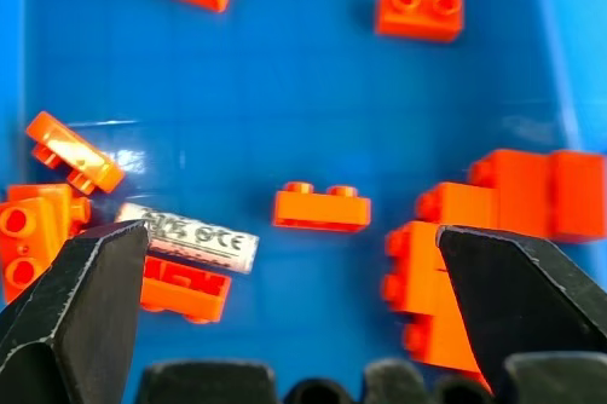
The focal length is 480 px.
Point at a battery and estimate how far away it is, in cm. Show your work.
Pixel: (186, 238)
Opposite edges: (180, 257), (190, 219)
Span in pixels = sqrt((190 - 180)^2 + (257 - 219)^2) = 39 px
True span ≈ 1.2 cm
Distance = focal length * true span / span in pixels = 480 * 1.2 / 39 = 14.8 cm
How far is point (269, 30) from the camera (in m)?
0.180
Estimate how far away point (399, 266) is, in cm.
16.0
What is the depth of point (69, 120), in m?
0.168
